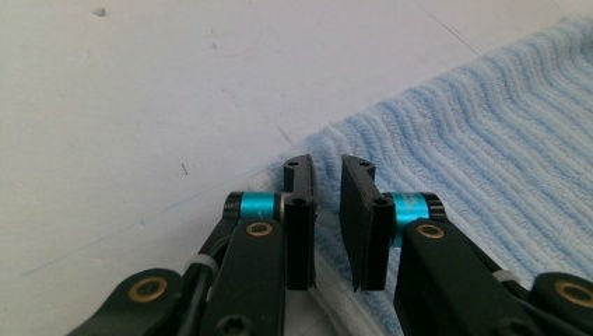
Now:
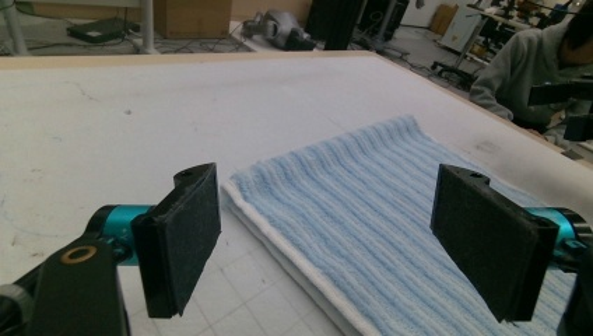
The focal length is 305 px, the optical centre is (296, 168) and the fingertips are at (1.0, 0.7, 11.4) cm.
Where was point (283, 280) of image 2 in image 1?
out of view
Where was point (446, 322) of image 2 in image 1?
out of view
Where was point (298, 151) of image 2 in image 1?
[398, 103]
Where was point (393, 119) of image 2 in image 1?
[561, 26]
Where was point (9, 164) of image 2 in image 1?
out of view
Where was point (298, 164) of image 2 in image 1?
[397, 134]
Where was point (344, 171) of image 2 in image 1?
[479, 141]
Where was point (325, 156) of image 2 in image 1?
[446, 112]
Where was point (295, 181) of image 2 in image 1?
[390, 169]
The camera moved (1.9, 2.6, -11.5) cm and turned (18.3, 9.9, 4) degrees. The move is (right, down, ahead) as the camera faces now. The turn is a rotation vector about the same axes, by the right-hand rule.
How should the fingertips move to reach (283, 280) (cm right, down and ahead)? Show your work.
Match in image 1: out of view, so can't triangulate
Estimated depth ≈ 17.2 cm
Right of the camera = (x − centre x) × depth ÷ focal length = (283 − 296) × 17.2 ÷ 305 = -0.7 cm
Down from the camera = (y − centre y) × depth ÷ focal length = (280 − 168) × 17.2 ÷ 305 = 6.3 cm
Offset = (right, down, depth) − fingertips = (-0.7, 6.3, 17.2) − (1.0, 0.7, 11.4) = (-1.7, 5.6, 5.8) cm
If I closed now, would that point be between the fingertips? no
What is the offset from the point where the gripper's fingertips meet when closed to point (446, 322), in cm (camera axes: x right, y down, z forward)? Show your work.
Match in image 1: out of view, so can't triangulate
Estimated depth ≈ 17.6 cm
Right of the camera ≈ 8.8 cm
Down from the camera ≈ 9.0 cm
Offset = (right, down, depth) − fingertips = (8.8, 9.0, 17.6) − (1.0, 0.7, 11.4) = (7.8, 8.3, 6.2) cm
If I closed now, would that point be between the fingertips? no
